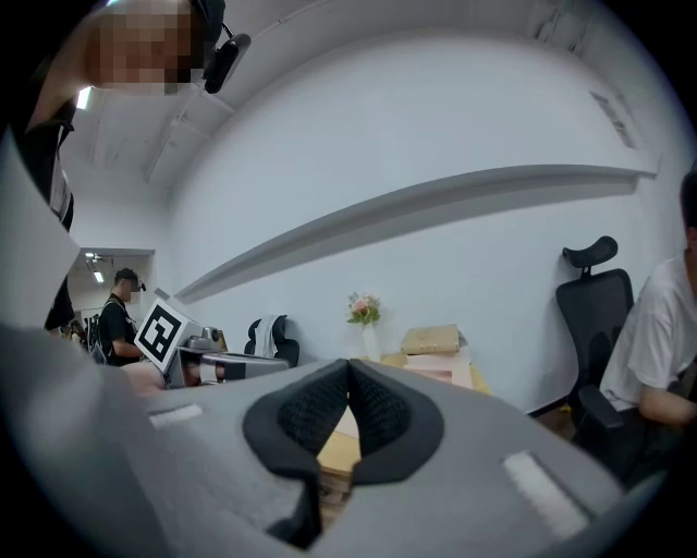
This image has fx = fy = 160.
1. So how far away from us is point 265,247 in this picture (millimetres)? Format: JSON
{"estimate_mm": 979}
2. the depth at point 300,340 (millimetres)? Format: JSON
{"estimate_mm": 1023}
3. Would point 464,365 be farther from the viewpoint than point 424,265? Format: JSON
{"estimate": false}
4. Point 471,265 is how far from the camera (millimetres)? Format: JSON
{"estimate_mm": 703}
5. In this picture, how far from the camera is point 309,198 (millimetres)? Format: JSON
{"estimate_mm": 789}
